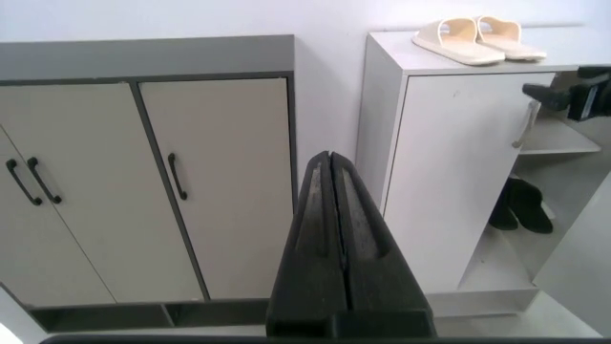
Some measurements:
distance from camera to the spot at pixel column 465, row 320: 871 millimetres
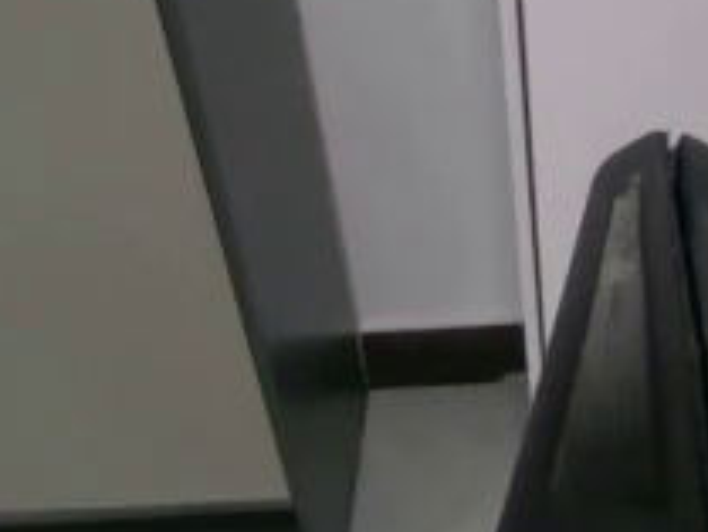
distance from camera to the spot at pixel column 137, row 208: 653 millimetres
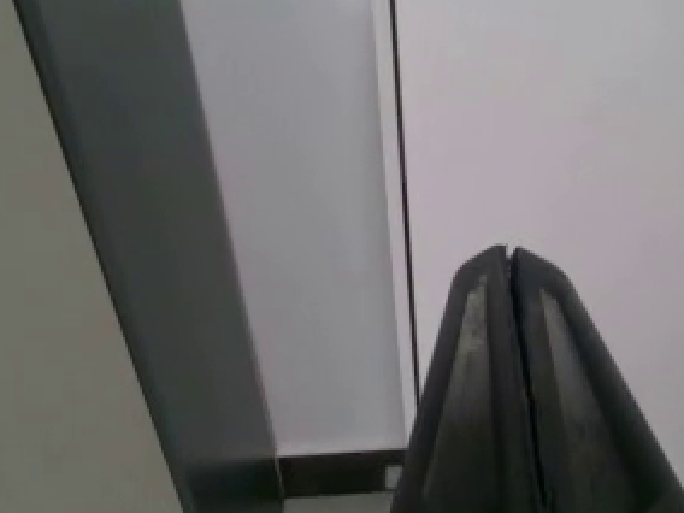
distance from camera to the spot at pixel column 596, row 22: 391 millimetres
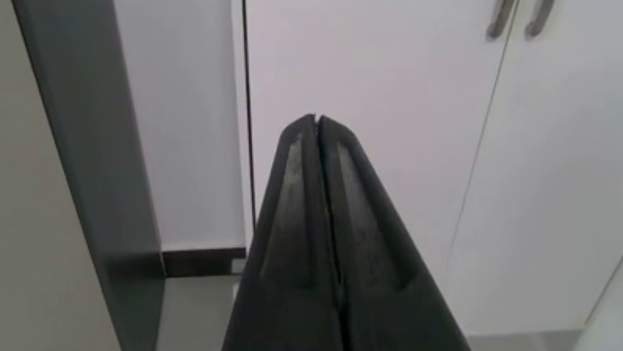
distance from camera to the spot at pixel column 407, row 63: 448 millimetres
